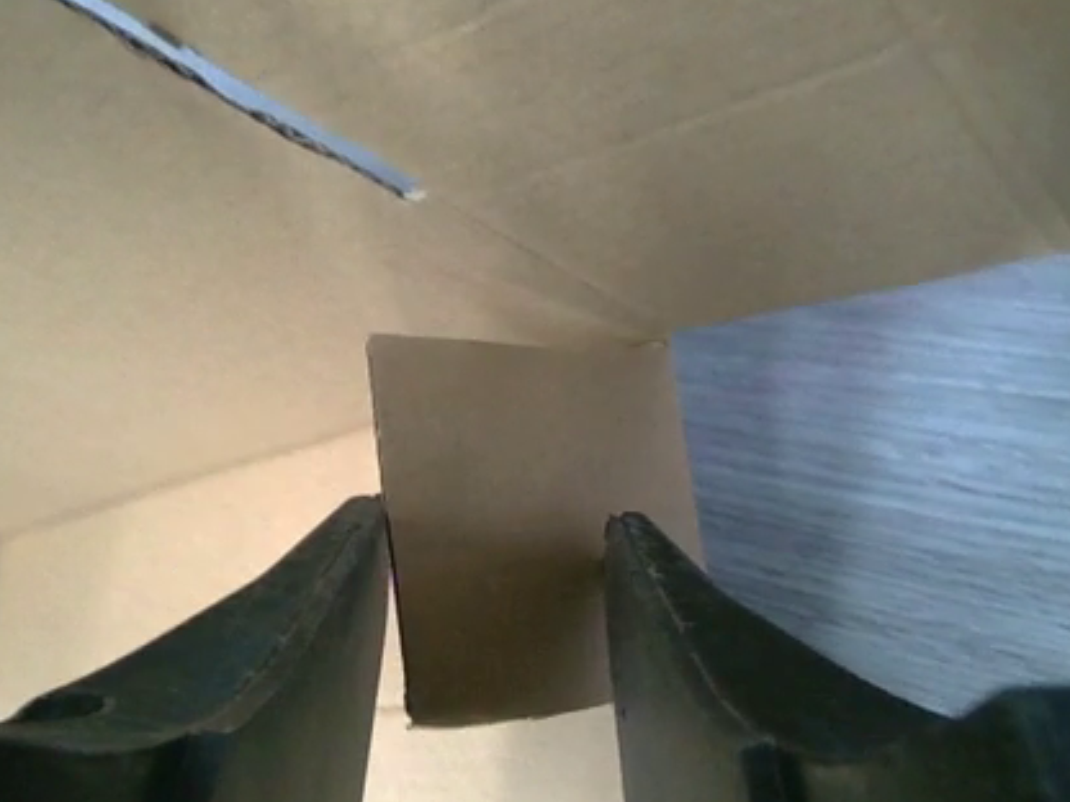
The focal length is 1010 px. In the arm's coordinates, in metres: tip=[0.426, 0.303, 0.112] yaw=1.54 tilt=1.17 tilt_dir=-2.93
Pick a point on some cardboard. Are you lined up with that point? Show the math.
Cardboard: at (515, 448)
Where the gripper would land, going straight down: (501, 531)
Error right in the image: about 0.001 m
Error up in the image: about 0.013 m
Image right, in the arm's axes = (cos(yaw), sin(yaw)) = (cos(1.54), sin(1.54)) = (0.031, 1.000)
Image up, in the arm's axes = (-sin(yaw), cos(yaw)) = (-1.000, 0.031)
Move = error right * image right + error up * image up = 0.001 * (0.031, 1.000) + 0.013 * (-1.000, 0.031) = (-0.013, 0.001) m
Goal = tip + move = (0.426, 0.303) + (-0.013, 0.001) = (0.413, 0.304) m
Length of the move = sqrt((-0.013)^2 + 0.001^2) = 0.013 m
Lined up (within 0.02 m)? 0.013 < 0.02, so yes
